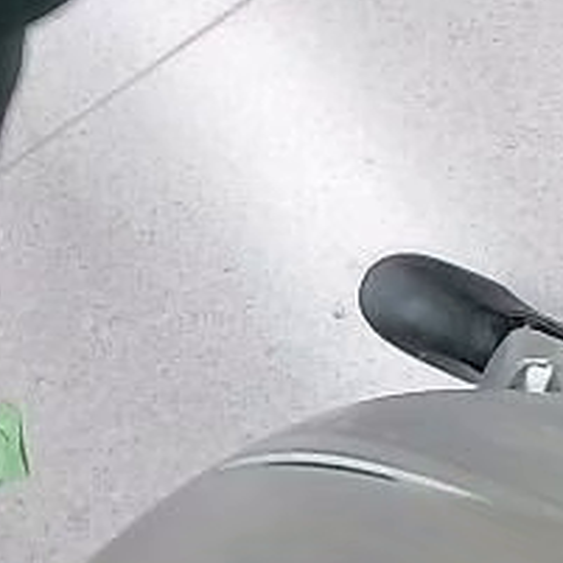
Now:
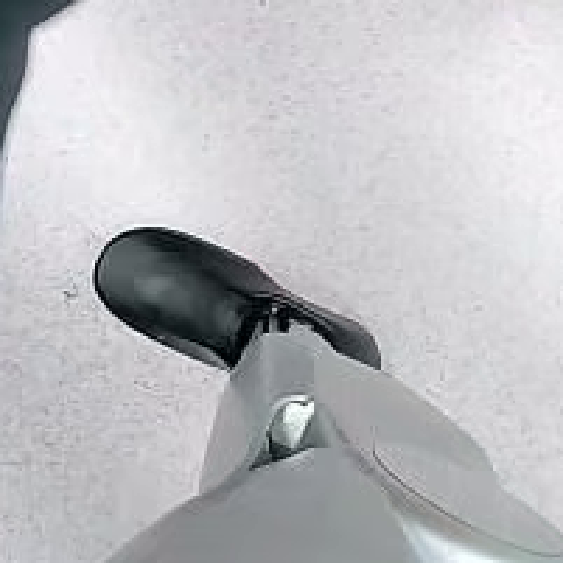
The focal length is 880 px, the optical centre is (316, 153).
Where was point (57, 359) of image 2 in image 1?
[324, 377]
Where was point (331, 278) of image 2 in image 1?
out of view
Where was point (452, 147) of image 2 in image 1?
out of view
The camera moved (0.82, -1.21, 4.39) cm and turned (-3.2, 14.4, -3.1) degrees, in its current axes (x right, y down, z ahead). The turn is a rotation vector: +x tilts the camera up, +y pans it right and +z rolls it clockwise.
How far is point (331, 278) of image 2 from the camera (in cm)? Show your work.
Match in image 1: out of view, so can't triangulate
Depth by eye ≈ 57.6 cm
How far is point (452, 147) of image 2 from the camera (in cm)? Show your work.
Match in image 1: out of view, so can't triangulate
Depth by eye ≈ 59.2 cm
